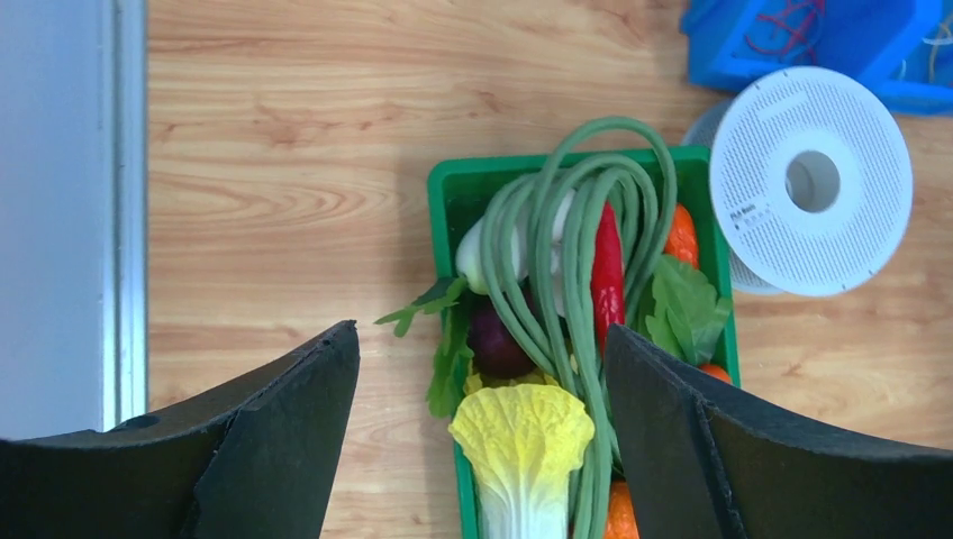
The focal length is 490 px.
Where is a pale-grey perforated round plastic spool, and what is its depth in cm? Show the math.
Position in the image: (811, 171)
Endpoints: (811, 67), (811, 295)
Size in the image = 295 - 67 = 228 px
Actual size ~ 19.9 cm
Distance = focal length * actual size / size in the image = 490 * 19.9 / 228 = 42.8 cm
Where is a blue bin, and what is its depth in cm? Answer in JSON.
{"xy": [862, 33], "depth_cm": 42.8}
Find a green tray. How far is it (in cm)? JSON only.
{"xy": [464, 182], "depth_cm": 39.1}
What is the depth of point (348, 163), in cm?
42.4
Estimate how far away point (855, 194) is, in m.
0.42
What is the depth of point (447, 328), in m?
0.34
